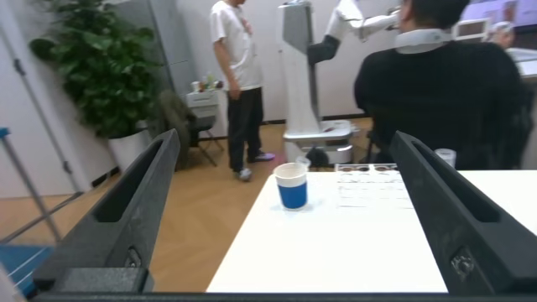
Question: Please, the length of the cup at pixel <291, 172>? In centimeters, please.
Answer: 10.2 cm.

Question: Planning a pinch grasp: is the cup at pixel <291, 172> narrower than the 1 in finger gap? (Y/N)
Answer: N.

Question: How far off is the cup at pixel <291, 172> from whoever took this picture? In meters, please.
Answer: 0.631 m.

